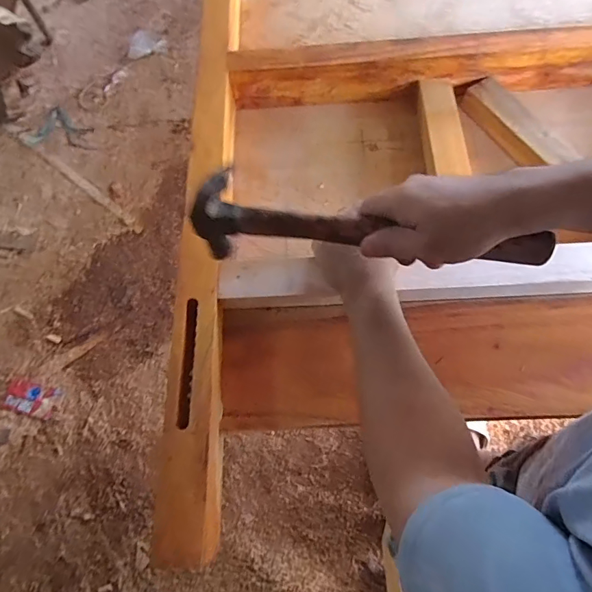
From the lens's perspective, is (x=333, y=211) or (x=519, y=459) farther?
(x=333, y=211)

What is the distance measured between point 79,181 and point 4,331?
64.3 centimetres

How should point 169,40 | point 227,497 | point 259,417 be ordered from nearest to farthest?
point 259,417, point 227,497, point 169,40

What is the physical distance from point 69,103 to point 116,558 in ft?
5.748

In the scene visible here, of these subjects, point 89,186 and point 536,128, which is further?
point 89,186

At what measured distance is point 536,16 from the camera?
2.507 feet

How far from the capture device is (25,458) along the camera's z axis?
4.320 feet

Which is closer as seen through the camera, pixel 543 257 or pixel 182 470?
pixel 543 257

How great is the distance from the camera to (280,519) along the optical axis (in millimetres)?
1235

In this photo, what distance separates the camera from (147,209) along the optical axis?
5.374 ft

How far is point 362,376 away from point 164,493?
23.0 cm

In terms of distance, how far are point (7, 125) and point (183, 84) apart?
758 mm

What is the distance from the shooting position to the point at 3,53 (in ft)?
5.638

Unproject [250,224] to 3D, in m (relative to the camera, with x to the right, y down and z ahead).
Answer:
(-0.044, -0.070, 0.408)

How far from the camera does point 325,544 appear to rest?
1208 millimetres

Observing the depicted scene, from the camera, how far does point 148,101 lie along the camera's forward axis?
5.944 ft

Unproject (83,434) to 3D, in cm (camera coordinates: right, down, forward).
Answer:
(-68.6, 44.5, 134.9)

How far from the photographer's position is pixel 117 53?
192.9 cm

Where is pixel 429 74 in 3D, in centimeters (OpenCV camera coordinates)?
(21.2, -35.0, 66.1)

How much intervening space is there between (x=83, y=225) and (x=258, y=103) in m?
1.205

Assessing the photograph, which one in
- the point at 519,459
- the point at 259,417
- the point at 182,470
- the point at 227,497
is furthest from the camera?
the point at 227,497

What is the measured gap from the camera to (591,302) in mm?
517

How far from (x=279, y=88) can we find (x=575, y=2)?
584mm
